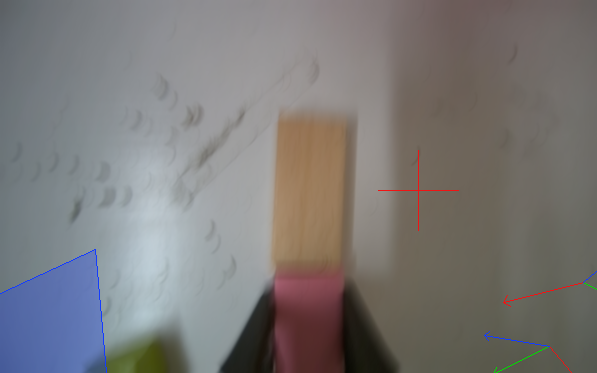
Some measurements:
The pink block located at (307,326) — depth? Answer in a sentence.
As far as I can tell, the pink block located at (307,326) is 8.2cm from the camera.
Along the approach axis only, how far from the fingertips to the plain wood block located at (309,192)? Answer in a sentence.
The remaining forward travel before the fingers are even with the plain wood block located at (309,192) is 1.2cm.
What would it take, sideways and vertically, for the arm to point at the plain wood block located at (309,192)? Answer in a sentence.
The in-plane displacement between the gripper axis and the plain wood block located at (309,192) amounts to 0.2cm to the right and 4.7cm up.
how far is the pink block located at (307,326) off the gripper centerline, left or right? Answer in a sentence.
The arm's lateral step to align the jaws with the pink block located at (307,326) is 0.2cm to the right.
